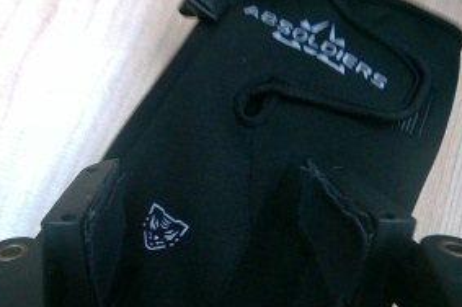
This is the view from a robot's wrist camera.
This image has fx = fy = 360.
**From where this photo was taken, how far away is the small white logo near (164, 229), in cm? Answer in a sentence.**
I'd say 9.4 cm.

**In the real world, how wide is the small white logo near (164, 229), in cm? Tell me briefly.**
Probably around 1.1 cm.

